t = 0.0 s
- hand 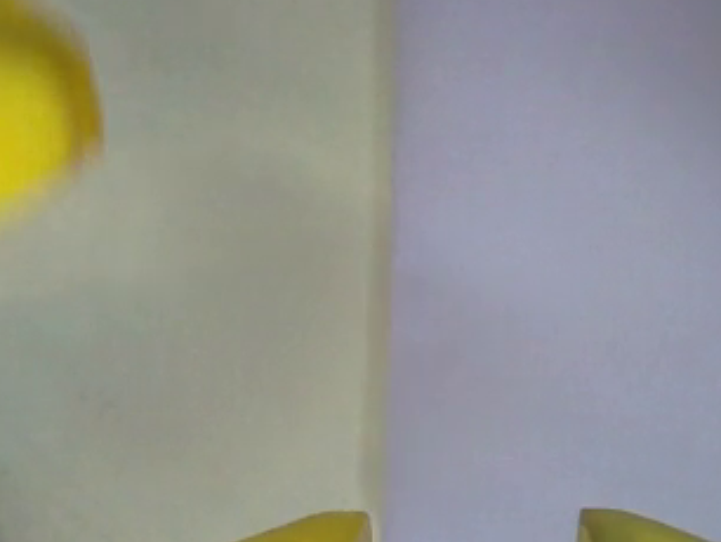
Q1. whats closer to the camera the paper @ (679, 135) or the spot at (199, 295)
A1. paper @ (679, 135)

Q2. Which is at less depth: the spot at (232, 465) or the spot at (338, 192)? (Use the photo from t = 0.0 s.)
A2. spot at (338, 192)

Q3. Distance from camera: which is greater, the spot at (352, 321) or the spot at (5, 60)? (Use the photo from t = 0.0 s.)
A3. spot at (352, 321)

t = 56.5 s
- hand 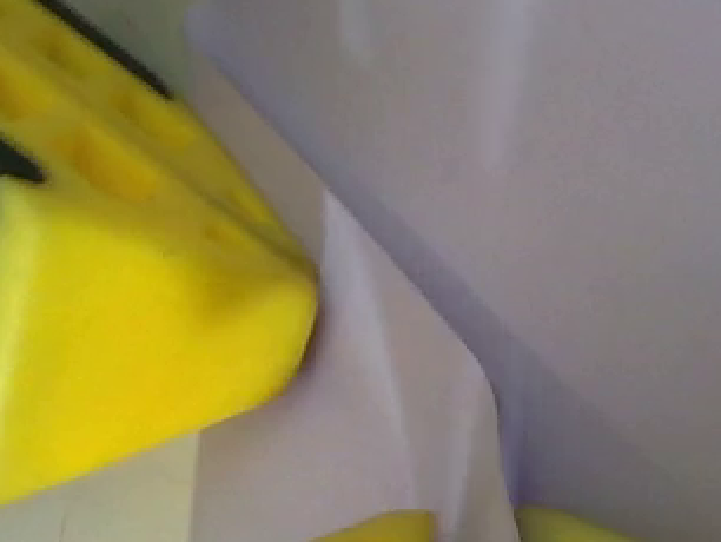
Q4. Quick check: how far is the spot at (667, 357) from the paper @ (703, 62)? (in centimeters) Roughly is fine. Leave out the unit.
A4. 3

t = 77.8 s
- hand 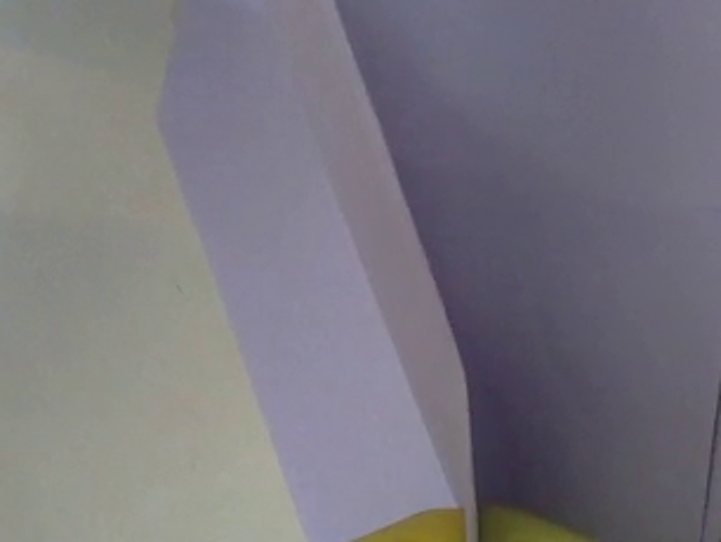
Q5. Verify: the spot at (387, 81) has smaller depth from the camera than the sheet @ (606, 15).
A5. no

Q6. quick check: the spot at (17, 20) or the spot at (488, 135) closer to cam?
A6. spot at (488, 135)

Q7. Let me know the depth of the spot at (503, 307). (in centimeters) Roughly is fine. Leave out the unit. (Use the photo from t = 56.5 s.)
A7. 10

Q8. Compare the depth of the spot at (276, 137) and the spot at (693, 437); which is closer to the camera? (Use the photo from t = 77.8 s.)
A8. spot at (693, 437)

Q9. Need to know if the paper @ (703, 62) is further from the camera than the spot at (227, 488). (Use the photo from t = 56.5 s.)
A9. no

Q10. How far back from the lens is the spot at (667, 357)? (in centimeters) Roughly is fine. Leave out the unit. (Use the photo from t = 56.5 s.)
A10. 9

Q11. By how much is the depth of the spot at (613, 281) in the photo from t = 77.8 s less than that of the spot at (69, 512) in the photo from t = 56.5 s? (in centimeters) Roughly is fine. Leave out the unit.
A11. 6

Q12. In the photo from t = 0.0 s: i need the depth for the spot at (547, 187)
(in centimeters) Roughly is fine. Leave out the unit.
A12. 16

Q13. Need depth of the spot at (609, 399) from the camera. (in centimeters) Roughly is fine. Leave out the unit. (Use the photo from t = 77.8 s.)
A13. 9

